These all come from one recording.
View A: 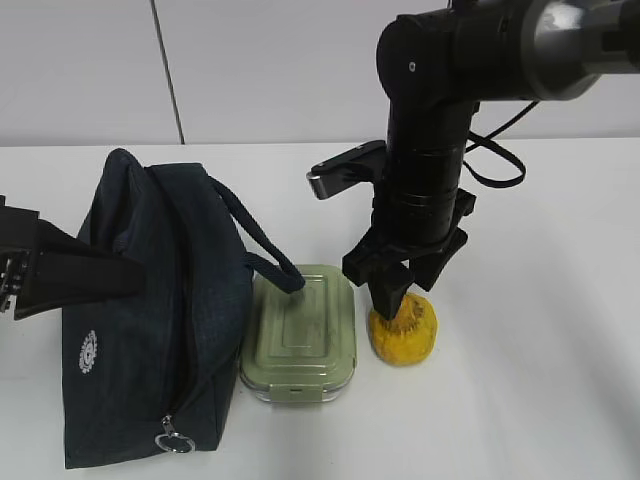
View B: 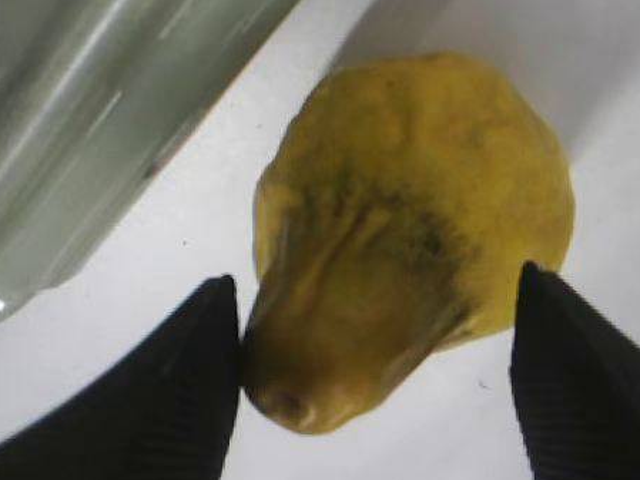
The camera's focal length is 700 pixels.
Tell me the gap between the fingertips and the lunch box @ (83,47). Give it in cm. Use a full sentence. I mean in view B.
Measured at the fingertips, my distance to the lunch box @ (83,47) is 6.8cm.
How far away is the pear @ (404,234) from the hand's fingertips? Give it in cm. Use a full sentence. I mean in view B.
The straight-line distance between the gripper tips and the pear @ (404,234) is 1.6cm.
